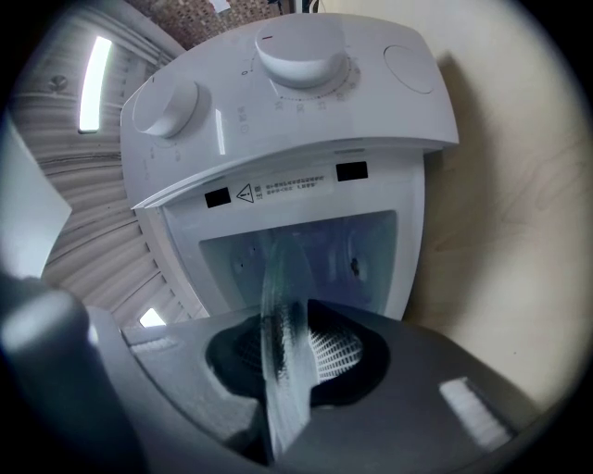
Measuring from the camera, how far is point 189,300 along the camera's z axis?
4.732ft

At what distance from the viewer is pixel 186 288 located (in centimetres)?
142.9

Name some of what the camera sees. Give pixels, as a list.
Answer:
- turntable plate [276,306]
